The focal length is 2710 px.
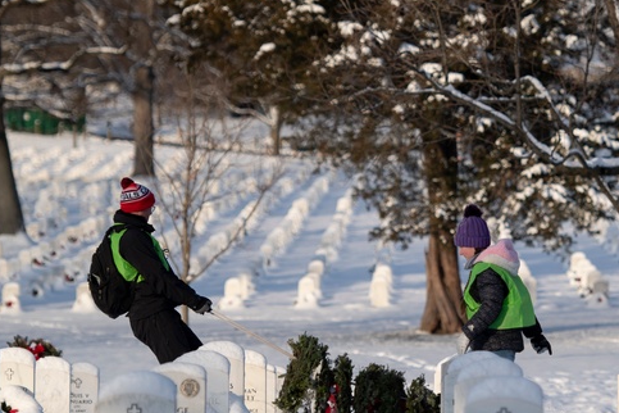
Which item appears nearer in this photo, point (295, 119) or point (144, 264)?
point (144, 264)

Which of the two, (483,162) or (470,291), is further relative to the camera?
(483,162)

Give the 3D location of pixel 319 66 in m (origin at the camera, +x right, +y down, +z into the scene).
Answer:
(0.13, -1.76, 34.07)

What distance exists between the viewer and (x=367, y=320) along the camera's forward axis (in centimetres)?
4384

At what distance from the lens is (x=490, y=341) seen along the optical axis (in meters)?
17.6

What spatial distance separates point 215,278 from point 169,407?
39602 mm

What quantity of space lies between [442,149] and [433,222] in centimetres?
148

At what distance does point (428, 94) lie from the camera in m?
31.9

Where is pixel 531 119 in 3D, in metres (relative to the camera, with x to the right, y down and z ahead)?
(2.81, -1.10, 34.33)

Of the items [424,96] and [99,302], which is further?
[424,96]

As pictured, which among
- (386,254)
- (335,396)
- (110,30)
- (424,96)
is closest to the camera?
(335,396)

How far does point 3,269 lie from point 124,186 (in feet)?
109

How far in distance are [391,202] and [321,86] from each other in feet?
21.5

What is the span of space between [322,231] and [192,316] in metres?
26.6

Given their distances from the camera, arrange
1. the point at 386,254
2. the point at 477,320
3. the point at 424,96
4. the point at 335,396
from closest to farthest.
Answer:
the point at 477,320
the point at 335,396
the point at 424,96
the point at 386,254

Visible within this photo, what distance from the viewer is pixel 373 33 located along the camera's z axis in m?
30.4

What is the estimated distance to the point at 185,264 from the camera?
3612cm

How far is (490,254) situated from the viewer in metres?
17.3

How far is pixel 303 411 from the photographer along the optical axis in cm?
2130

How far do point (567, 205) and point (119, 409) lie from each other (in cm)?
2525

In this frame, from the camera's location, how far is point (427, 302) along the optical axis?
3975cm

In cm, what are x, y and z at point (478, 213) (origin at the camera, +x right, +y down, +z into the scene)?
(121, 5, 1941)

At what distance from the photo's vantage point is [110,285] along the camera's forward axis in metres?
17.5
